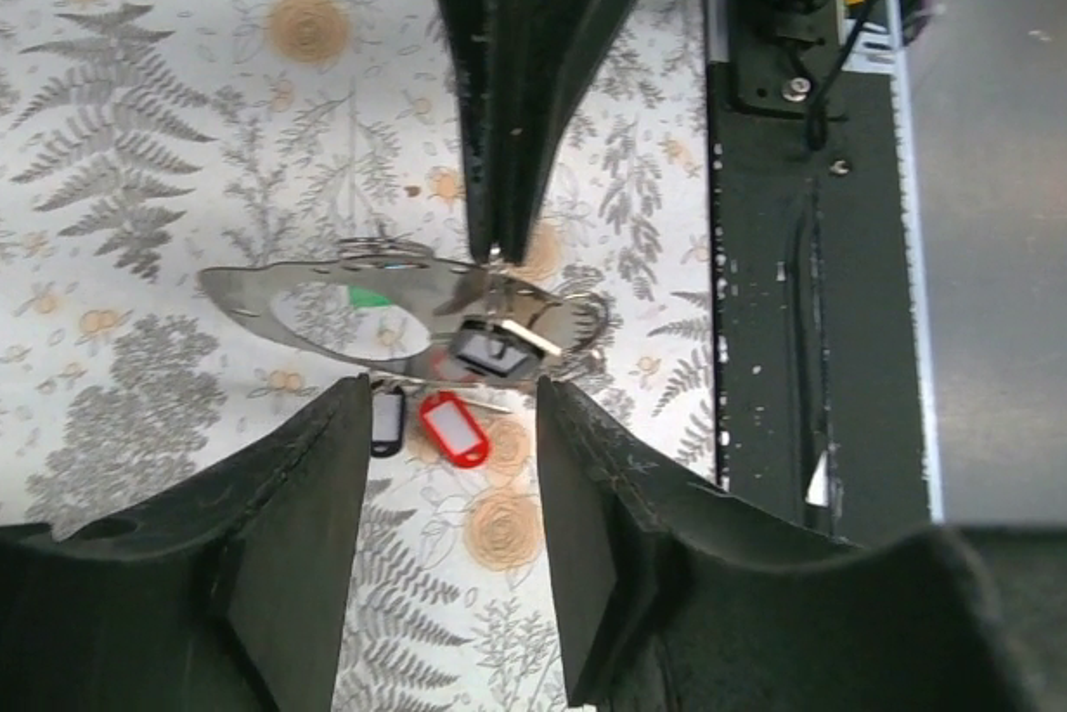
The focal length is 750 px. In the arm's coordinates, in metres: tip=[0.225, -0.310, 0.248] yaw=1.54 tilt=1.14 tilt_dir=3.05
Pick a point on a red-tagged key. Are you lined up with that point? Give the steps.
Red-tagged key: at (451, 425)
Going straight down, the gripper lands at: (393, 460)
Offset right in the picture ~ 0.028 m
Offset up in the picture ~ 0.018 m
Picture right, in the arm's axes = (cos(yaw), sin(yaw)) = (cos(1.54), sin(1.54)) = (0.031, 1.000)
Picture up, in the arm's axes = (-sin(yaw), cos(yaw)) = (-1.000, 0.031)
Move = offset right * picture right + offset up * picture up = 0.028 * (0.031, 1.000) + 0.018 * (-1.000, 0.031) = (-0.017, 0.029) m
Goal = tip + move = (0.225, -0.310) + (-0.017, 0.029) = (0.208, -0.281) m
Distance to move = sqrt((-0.017)**2 + 0.029**2) = 0.034 m
Lined up (within 0.02 m)? 0.034 >= 0.02, so no
